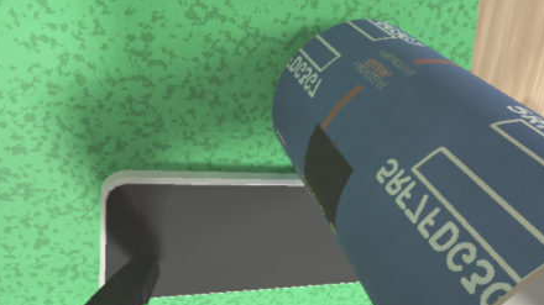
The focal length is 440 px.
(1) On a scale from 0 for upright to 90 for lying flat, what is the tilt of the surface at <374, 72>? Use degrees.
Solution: 0 deg
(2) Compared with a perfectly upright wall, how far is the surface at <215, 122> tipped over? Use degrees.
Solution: 90 deg
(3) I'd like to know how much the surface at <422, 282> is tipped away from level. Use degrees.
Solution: 90 deg
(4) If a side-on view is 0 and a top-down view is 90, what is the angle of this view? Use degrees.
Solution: 53 deg
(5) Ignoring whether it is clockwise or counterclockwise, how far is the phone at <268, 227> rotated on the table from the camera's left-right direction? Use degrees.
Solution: 13 deg
